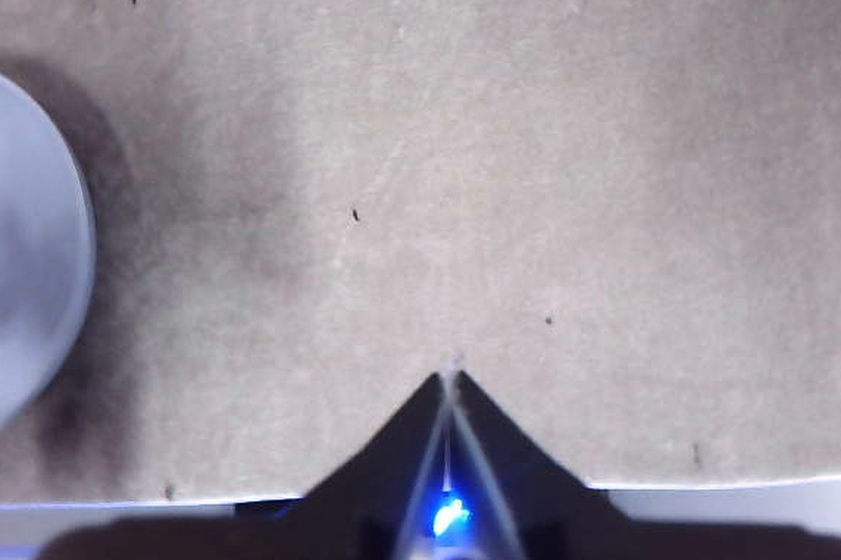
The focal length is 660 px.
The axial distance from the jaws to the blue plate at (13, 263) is 8.3 inches.
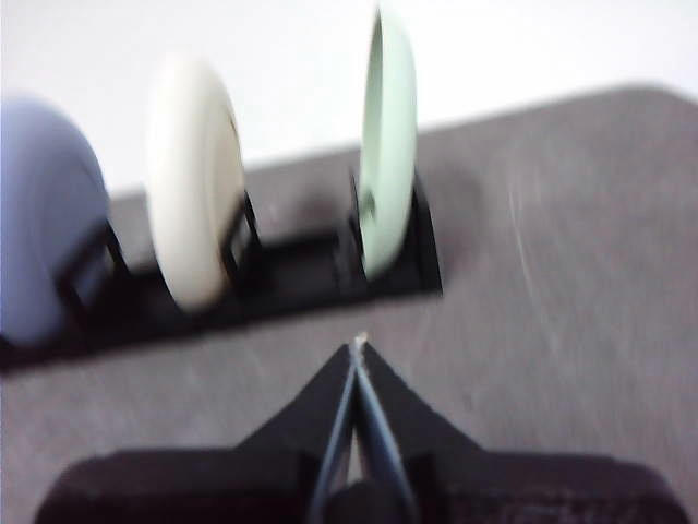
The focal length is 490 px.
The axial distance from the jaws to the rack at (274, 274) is 12.7 inches.
